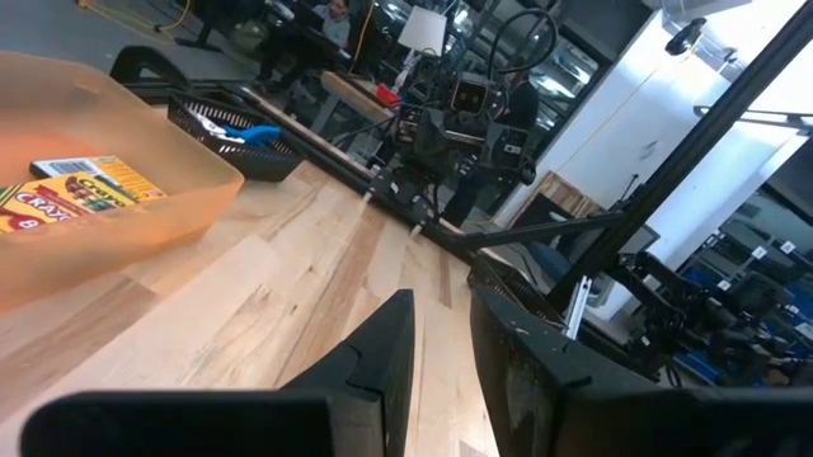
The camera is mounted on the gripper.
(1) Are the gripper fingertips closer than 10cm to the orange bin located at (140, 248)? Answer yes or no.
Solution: no
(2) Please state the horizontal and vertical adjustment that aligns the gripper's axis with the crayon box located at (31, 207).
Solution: The in-plane displacement from the gripper axis to the crayon box located at (31, 207) amounts to 26.8cm left and 2.3cm down.
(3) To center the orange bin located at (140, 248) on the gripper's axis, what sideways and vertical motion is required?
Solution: To center the orange bin located at (140, 248) on the tool axis, the gripper moves 21.6cm left and 6.1cm down.
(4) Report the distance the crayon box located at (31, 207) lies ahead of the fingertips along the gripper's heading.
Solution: In the gripper's forward direction, the gap from the tips to the crayon box located at (31, 207) measures 16.9cm.
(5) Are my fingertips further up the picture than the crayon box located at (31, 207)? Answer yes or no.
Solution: No.
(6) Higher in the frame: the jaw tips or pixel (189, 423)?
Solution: The jaw tips are higher in the frame.
